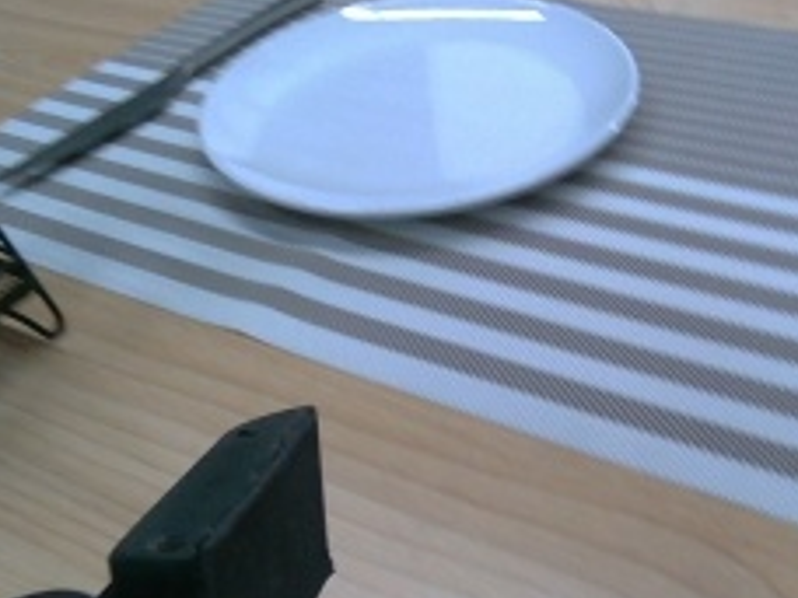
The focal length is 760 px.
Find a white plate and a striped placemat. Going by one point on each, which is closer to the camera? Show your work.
White plate: at (411, 106), depth ≈ 36.2 cm
Striped placemat: at (656, 312), depth ≈ 26.7 cm
Depths: 26.7 < 36.2
Closer to the camera: striped placemat
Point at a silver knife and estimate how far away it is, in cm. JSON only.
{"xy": [148, 103], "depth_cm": 38.4}
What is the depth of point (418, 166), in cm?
33.0
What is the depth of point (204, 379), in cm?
26.2
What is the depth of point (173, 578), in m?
0.066
